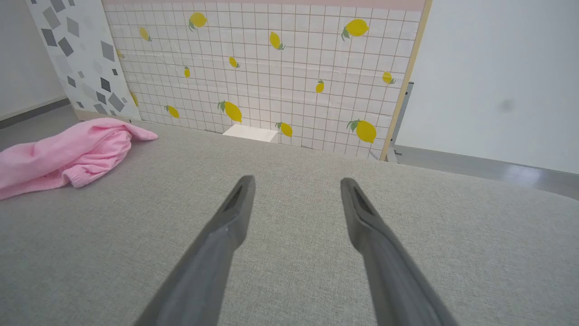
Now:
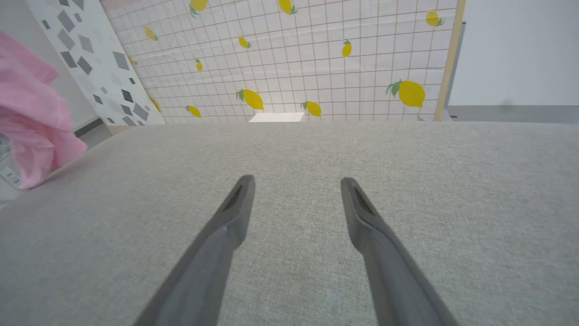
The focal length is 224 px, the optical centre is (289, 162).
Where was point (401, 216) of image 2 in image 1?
[331, 215]
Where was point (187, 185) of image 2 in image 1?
[188, 180]
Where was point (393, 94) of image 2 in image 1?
[352, 129]
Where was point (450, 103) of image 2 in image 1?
[396, 143]
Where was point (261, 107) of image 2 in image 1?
[239, 120]
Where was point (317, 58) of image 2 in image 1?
[295, 88]
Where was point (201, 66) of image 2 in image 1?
[188, 73]
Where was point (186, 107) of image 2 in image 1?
[166, 106]
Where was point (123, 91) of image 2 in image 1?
[102, 79]
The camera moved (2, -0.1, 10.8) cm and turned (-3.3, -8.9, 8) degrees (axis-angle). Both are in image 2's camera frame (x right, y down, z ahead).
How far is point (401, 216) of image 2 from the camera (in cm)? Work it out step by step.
Match in image 1: (331, 215)
Lens distortion: small
Without the rotation = (331, 215) rotated by (3.3, 8.9, -8) degrees = (374, 195)
Disparity in x = 374 - 401 = -27 px
Pixels from centre = 374 - 289 = 85 px
Depth = (focal length * move right - pixels from centre * move ahead) / disparity = (224 * 2 - 85 * 10.8) / (-27) = (448 - 918) / (-27) = -470 / (-27) = 17.4 cm
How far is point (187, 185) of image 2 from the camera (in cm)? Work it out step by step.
Match in image 1: (188, 180)
Lens distortion: small
Without the rotation = (188, 180) rotated by (3.3, 8.9, -8) degrees = (230, 177)
Disparity in x = 230 - 187 = 43 px
Pixels from centre = 230 - 289 = -59 px
Depth = (focal length * move right - pixels from centre * move ahead) / disparity = (224 * 2 - (-59) * 10.8) / 43 = (448 - (-637.2)) / 43 = 1085.2 / 43 = 25.2 cm
